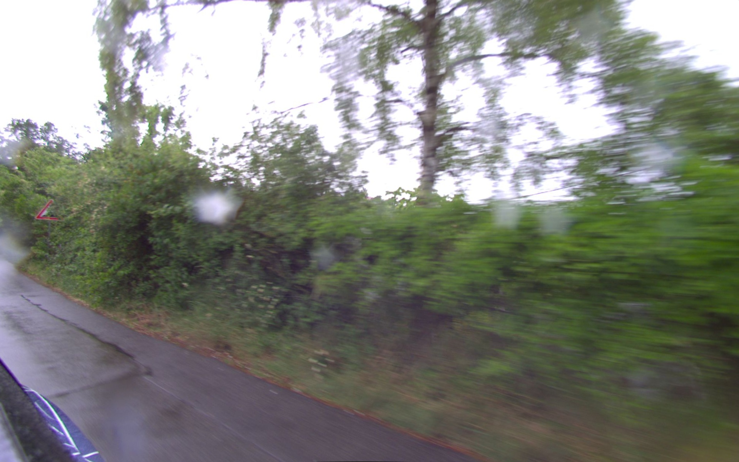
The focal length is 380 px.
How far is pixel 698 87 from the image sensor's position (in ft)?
8.07

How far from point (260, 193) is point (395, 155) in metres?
2.99

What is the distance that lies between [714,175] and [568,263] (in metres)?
0.96

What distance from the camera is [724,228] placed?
2.10m

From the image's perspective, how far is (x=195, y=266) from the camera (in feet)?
21.2

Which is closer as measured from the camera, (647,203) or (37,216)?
(647,203)

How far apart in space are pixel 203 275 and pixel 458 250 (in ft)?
15.2

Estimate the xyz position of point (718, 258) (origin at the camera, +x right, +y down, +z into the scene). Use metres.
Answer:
(1.92, 0.15, 2.08)

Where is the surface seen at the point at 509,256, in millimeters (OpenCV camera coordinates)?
(1082, 196, 2854)

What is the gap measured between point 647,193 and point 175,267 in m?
6.88

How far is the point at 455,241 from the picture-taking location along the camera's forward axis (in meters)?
3.31

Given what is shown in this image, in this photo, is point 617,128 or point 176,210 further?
point 176,210

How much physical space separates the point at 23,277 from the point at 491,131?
1766cm

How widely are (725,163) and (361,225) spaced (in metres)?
2.69

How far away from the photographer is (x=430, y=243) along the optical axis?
334 centimetres

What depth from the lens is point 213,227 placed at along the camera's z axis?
19.7ft

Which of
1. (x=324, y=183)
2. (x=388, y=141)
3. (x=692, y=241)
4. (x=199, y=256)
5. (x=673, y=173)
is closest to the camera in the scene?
(x=692, y=241)

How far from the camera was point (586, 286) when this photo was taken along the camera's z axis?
2.64 metres

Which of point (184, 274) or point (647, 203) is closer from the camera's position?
point (647, 203)

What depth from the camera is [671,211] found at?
2.34m

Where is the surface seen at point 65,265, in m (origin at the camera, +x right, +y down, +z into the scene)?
(-9.54, 1.11, 12.29)

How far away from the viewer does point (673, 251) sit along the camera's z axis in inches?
86.4

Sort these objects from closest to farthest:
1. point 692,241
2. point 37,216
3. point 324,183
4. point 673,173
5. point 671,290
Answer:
point 692,241, point 671,290, point 673,173, point 324,183, point 37,216
